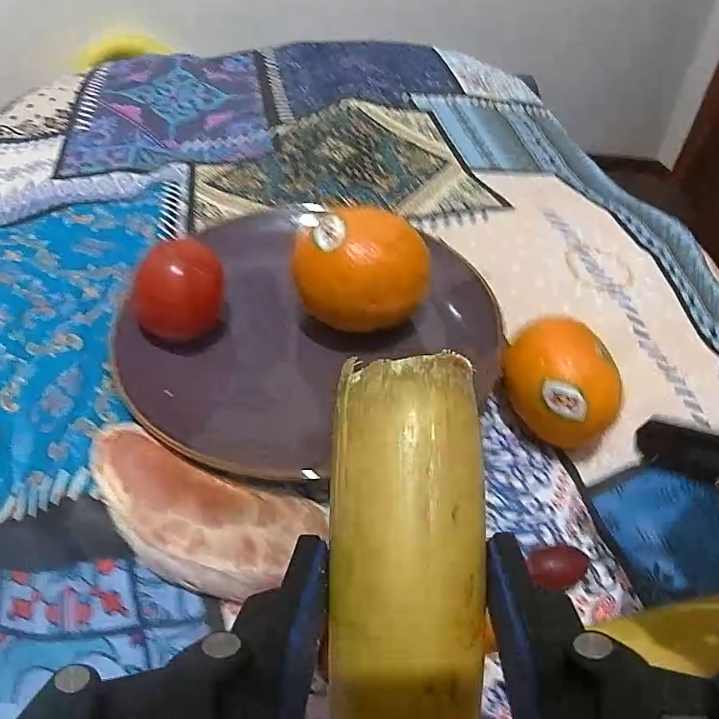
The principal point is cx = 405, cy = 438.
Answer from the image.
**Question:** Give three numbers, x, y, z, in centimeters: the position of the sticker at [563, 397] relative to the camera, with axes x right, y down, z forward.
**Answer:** [6.4, -0.8, 20.9]

